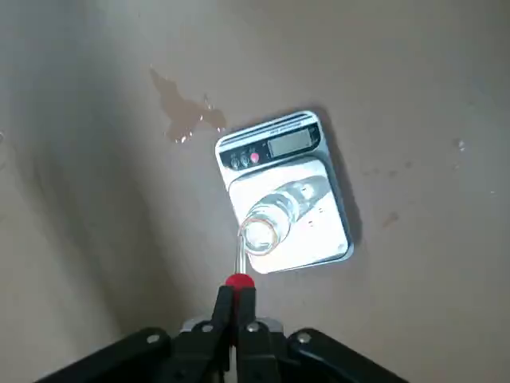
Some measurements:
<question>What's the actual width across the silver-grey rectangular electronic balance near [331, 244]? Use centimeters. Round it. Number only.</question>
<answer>14</answer>
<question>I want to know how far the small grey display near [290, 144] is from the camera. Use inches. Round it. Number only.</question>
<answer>16</answer>
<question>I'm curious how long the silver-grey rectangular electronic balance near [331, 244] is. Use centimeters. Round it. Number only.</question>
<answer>21</answer>
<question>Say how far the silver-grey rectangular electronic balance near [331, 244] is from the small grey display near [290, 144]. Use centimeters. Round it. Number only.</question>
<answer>14</answer>
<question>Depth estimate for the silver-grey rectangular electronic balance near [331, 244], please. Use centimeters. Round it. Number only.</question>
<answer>40</answer>
